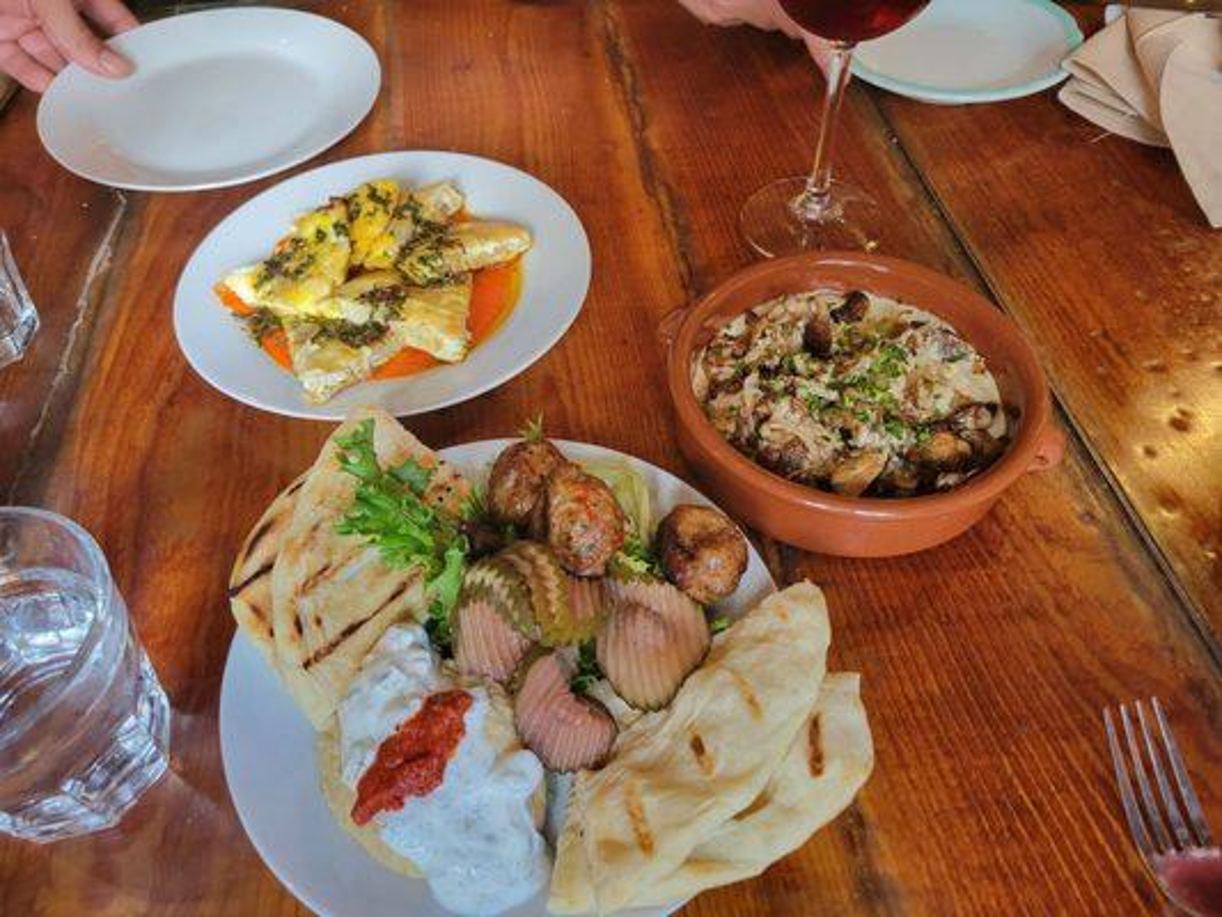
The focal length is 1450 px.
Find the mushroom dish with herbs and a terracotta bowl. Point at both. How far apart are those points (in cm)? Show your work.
Mushroom dish with herbs: pixel (851, 395), depth ≈ 65.9 cm
Terracotta bowl: pixel (833, 510), depth ≈ 61.0 cm
Gap in the image plane ≈ 5.3 cm
Depth gap = 65.9 - 61.0 = 4.9 cm
Straight-line distance = √(gap in the image plane² + depth gap²) = √(5.3² + 4.9²) = 7.2 cm
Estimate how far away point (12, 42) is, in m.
0.927
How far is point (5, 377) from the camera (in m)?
0.745
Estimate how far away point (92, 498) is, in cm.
68.6
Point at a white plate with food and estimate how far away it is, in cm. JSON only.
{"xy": [381, 285], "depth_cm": 77.4}
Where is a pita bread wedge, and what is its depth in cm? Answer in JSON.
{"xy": [345, 571], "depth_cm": 59.9}
